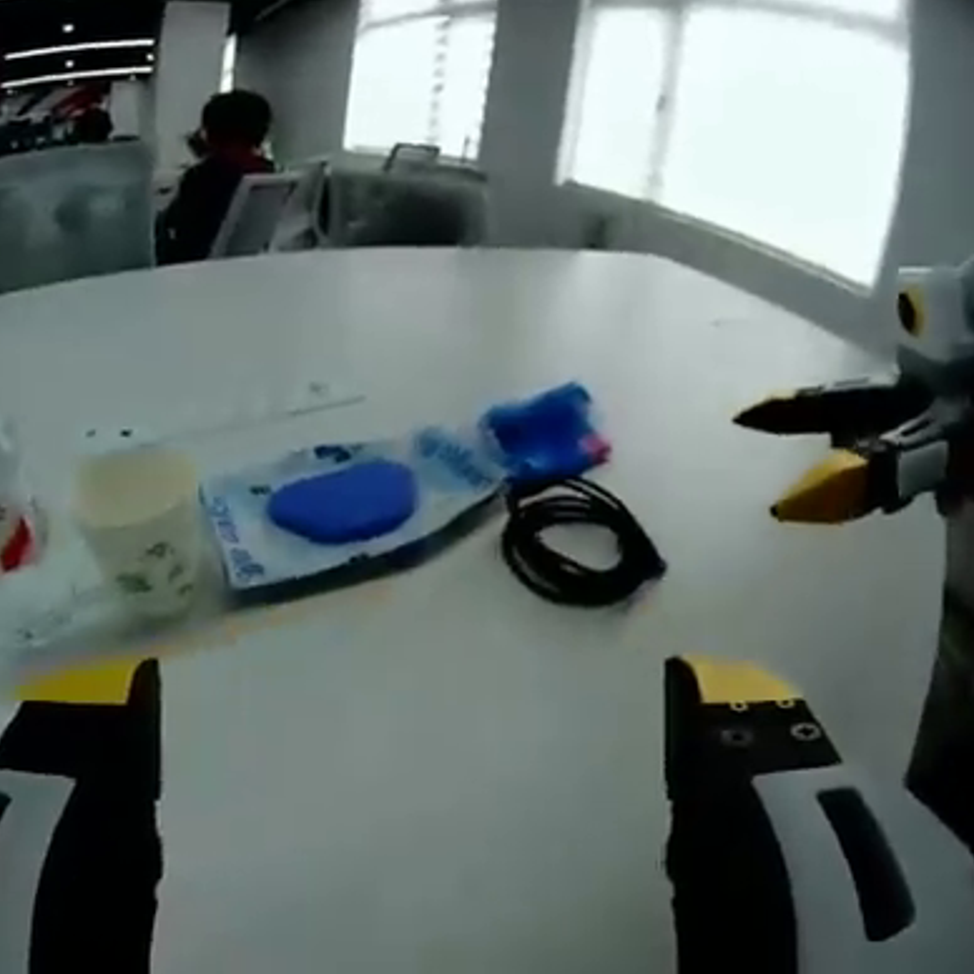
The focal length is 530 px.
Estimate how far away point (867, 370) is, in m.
0.89
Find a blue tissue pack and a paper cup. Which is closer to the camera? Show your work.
Blue tissue pack: pixel (543, 433), depth ≈ 45.7 cm
Paper cup: pixel (141, 525), depth ≈ 22.5 cm
Compare the depths: 22.5 < 45.7
Closer to the camera: paper cup
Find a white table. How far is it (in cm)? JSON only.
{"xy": [407, 781], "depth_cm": 20.3}
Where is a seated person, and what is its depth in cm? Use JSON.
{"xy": [219, 166], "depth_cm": 152.0}
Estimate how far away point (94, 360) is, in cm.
52.9
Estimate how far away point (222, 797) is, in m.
0.18
